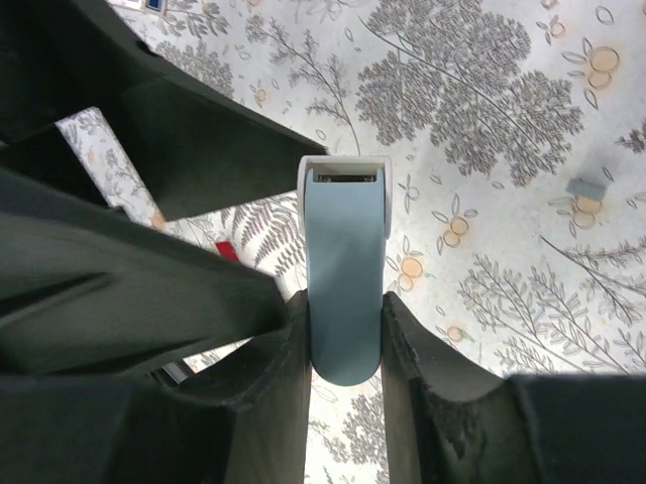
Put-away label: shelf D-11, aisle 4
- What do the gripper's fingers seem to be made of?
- Black plastic or rubber
- I want the one farther from the camera, the light-blue stapler at (345, 237) or the floral tablecloth at (523, 101).
- the floral tablecloth
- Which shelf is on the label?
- The label gives shelf D-11.
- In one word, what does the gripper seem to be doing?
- Grasping
- Can you tell how far point (584, 370) is from the camera?
- 7.6 inches
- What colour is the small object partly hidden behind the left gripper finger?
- Red
